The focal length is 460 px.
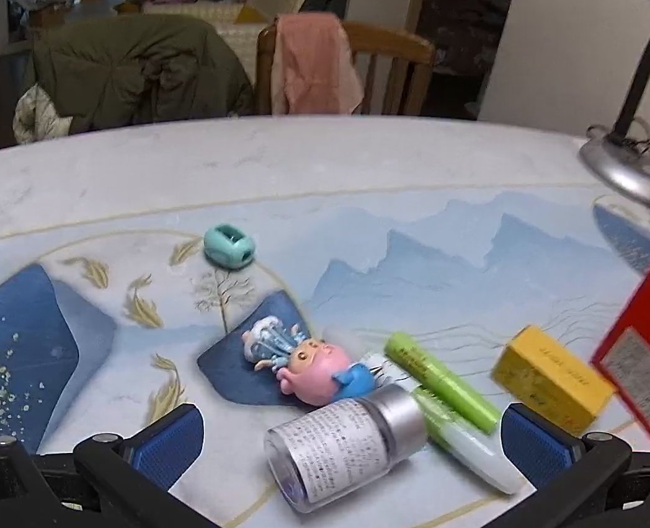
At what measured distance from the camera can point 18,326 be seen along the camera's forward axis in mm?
256

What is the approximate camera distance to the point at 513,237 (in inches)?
16.02

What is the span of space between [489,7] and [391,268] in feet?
13.755

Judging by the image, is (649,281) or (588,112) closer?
(649,281)

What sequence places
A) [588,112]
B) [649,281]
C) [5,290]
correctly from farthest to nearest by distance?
1. [588,112]
2. [5,290]
3. [649,281]

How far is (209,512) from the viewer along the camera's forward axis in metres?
0.189

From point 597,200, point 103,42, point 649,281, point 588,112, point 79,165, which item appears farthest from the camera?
point 103,42

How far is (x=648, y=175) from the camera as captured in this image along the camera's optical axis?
0.550 m

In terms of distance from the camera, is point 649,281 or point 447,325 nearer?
point 649,281

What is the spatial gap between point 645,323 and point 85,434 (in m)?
0.336

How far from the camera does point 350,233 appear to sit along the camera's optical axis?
373 mm

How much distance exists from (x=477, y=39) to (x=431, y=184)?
3.430 meters

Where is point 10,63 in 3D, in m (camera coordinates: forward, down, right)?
(3.231, -1.871, -2.882)

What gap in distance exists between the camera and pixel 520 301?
1.101ft

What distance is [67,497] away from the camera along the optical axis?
0.262 feet

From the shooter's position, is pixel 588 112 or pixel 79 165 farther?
pixel 588 112

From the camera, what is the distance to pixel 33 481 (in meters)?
0.067

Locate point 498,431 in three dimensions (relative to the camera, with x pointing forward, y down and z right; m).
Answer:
(0.242, 0.095, 0.099)

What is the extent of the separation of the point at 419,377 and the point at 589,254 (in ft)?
0.877

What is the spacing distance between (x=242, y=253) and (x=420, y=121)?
1.276ft

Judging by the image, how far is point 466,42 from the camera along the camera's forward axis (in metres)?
3.215

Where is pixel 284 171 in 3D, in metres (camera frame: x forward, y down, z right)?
(0.442, -0.089, -0.039)

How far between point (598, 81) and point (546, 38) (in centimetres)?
19.4
